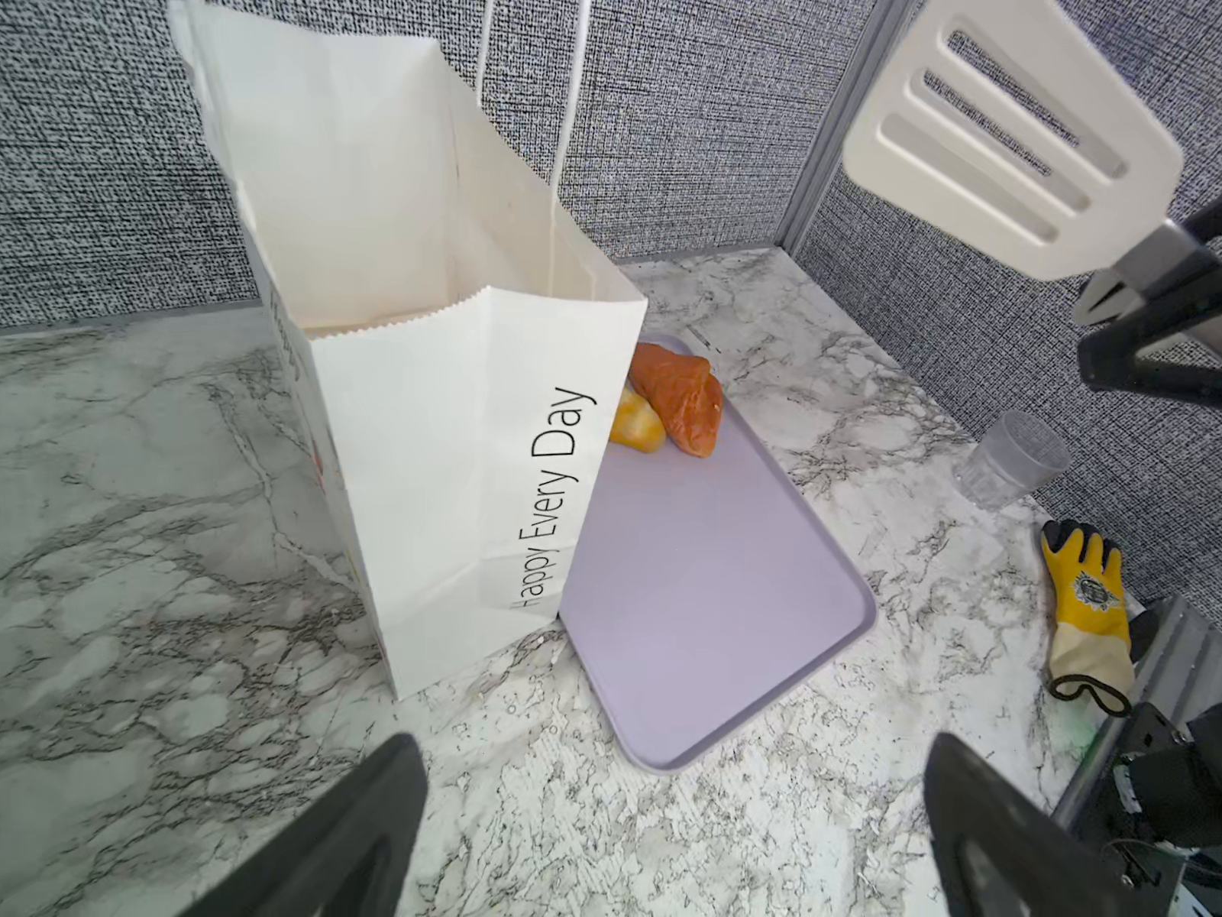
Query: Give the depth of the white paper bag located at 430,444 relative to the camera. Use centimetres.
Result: About 18.4 centimetres.
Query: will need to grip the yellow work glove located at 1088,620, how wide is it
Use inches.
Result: Looks like 3.0 inches.
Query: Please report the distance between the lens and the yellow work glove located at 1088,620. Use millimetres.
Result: Close to 516 millimetres.
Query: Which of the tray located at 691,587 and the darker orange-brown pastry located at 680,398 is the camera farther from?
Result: The darker orange-brown pastry, I'd say.
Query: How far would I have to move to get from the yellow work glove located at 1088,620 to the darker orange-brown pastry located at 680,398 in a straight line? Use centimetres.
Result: I get 46.1 centimetres.
